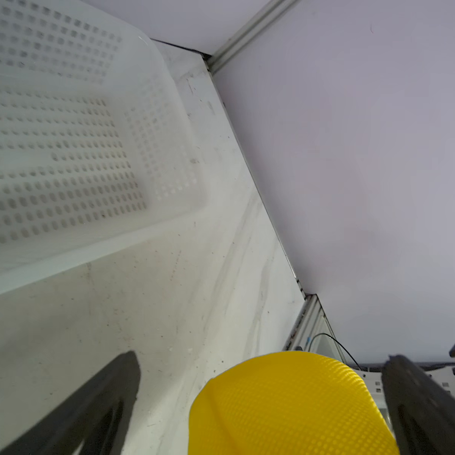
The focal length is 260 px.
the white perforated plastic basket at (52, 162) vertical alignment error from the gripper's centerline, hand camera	up 0.8 cm
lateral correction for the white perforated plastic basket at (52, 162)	left 26.7 cm
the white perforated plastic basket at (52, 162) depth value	32.2 cm
